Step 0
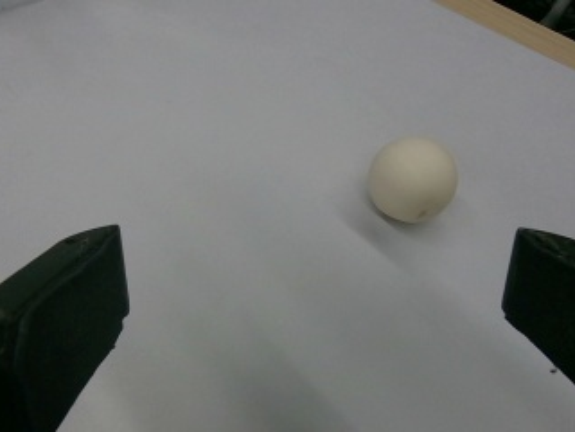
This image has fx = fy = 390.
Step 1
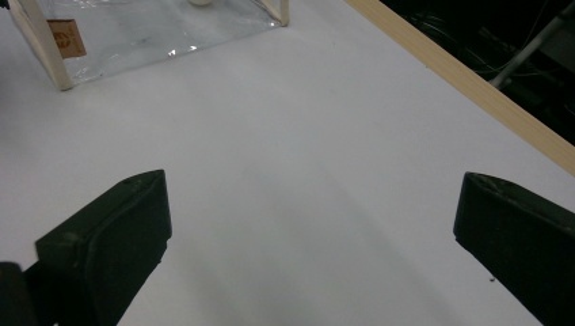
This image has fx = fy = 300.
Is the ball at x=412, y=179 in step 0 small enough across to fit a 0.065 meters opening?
yes

